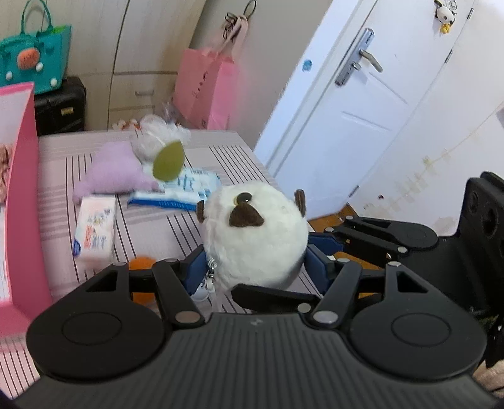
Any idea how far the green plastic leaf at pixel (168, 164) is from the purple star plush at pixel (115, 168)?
They're about 7.1 centimetres apart.
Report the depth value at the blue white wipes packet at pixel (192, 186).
I'd estimate 31.0 centimetres.
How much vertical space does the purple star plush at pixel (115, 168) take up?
Its top is 3.6 centimetres up.
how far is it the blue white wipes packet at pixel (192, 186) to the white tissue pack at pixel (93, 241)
Looks like 15.3 centimetres.
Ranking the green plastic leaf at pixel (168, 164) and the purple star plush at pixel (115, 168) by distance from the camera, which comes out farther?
I think the green plastic leaf.
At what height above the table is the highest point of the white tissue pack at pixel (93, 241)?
Its top is 2.3 centimetres up.
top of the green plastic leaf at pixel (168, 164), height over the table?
It reaches 6.0 centimetres.
